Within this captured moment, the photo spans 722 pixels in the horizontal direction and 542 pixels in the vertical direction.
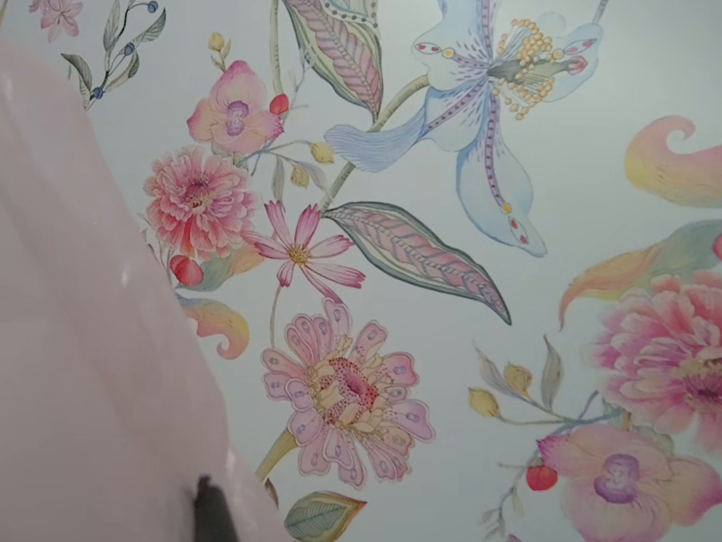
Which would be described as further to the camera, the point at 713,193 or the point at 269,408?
the point at 269,408

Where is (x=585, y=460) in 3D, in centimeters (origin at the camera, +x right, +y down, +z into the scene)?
(15.6, 13.0, 47.9)

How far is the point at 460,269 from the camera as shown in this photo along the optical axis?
18.82 inches

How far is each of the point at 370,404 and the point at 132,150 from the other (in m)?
0.329

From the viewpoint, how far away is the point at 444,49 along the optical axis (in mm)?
458

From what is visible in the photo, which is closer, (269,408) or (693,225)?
(693,225)

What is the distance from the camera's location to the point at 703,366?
462 mm

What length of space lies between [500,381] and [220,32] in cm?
37.9

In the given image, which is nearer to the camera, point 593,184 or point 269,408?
point 593,184

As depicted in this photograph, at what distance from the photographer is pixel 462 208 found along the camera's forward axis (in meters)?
0.473

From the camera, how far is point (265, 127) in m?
0.483

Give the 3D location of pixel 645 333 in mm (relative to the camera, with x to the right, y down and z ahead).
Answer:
(192, 39, 465)

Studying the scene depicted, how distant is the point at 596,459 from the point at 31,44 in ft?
2.129

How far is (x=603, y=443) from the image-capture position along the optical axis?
476 millimetres

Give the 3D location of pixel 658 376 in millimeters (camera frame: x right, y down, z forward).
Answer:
(199, 67, 467)

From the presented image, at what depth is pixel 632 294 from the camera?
1.520 feet

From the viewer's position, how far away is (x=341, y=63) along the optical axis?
0.469m

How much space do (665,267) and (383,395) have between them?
0.725 ft

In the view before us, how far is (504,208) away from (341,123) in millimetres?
147

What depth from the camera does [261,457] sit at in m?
0.516

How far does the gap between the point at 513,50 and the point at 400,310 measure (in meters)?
0.213
